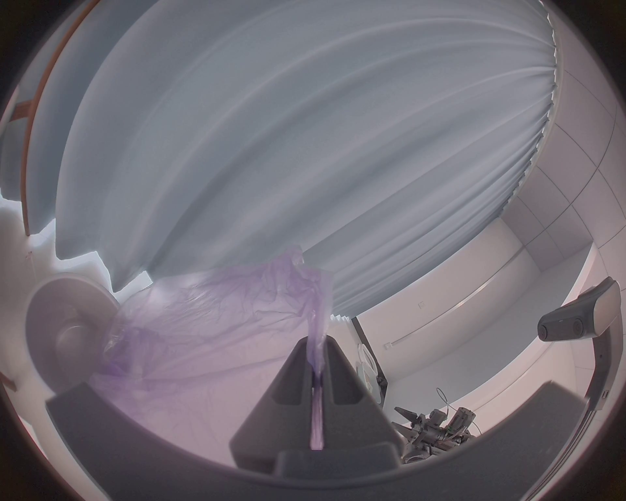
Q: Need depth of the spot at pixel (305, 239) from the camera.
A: 19.4in
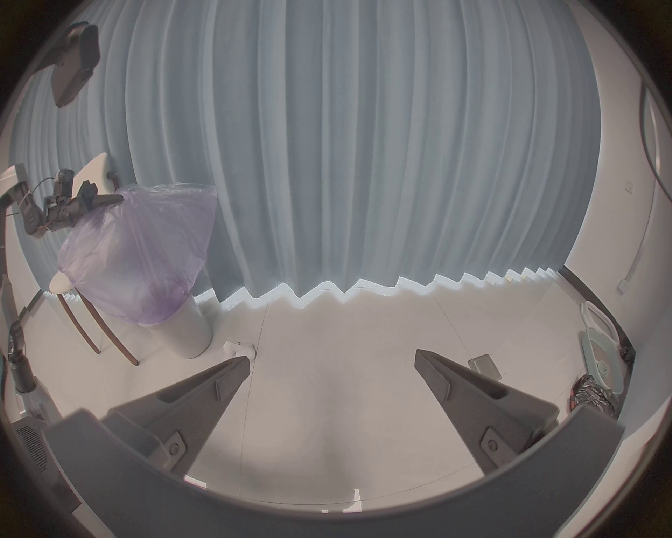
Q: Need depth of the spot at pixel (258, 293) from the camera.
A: 29.4in
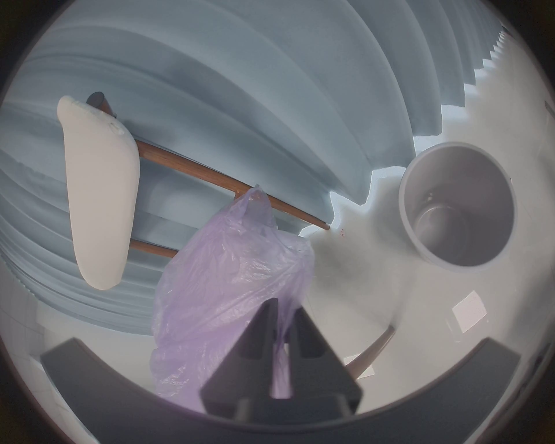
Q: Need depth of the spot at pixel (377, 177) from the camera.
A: 18.3in
